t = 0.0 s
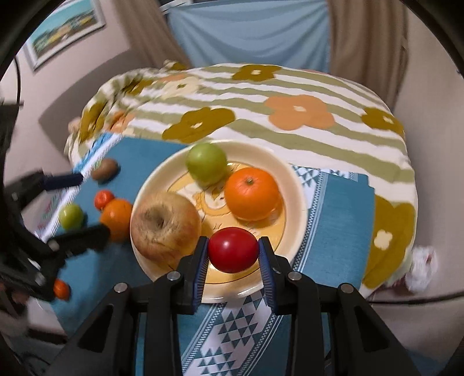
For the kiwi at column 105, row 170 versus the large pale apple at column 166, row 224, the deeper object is the kiwi.
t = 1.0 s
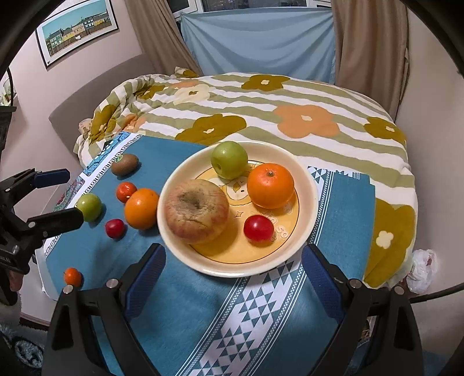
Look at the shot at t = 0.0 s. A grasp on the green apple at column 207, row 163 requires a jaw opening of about 49 mm.
